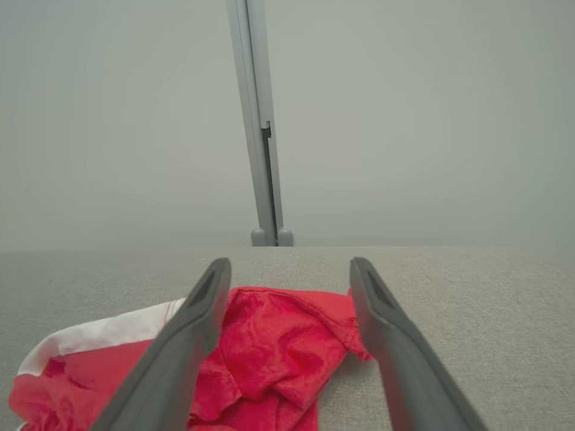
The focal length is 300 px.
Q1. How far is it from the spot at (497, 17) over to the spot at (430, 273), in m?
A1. 0.499 m.

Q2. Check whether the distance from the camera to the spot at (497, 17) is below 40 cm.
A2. Nope.

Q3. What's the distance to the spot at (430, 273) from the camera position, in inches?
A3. 13.9 in.

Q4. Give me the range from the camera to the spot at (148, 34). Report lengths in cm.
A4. 62.1 cm.

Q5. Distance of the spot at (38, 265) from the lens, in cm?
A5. 44.2 cm.

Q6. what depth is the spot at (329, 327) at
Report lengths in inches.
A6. 8.4 in.

